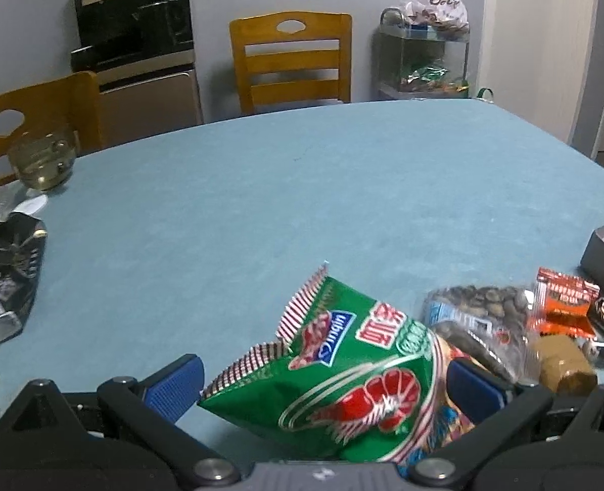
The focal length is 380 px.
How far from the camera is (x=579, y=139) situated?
190.1 cm

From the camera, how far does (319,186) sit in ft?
1.204

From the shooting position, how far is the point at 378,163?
0.405m

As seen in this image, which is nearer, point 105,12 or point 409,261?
point 409,261

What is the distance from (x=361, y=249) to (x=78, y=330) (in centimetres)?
22.7

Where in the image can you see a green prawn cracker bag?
[345, 376]

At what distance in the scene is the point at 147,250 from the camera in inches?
11.98

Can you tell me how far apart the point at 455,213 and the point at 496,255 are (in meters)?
0.063

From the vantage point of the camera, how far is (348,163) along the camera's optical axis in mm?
406

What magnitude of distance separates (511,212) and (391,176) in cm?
12.9

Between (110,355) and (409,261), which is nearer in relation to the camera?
(110,355)

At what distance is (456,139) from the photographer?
1.514ft

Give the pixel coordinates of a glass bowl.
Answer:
(43, 159)

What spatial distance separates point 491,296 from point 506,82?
199.3 centimetres

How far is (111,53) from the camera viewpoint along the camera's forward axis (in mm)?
982

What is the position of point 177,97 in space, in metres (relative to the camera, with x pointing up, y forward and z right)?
(0.406, 0.929, -0.341)

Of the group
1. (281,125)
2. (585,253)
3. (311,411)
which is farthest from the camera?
(281,125)

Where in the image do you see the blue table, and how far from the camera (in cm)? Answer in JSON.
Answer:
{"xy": [315, 194], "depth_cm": 35.6}

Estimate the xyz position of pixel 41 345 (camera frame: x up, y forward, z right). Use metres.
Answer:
(-0.071, 0.226, -0.199)

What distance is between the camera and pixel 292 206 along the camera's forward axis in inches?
13.42
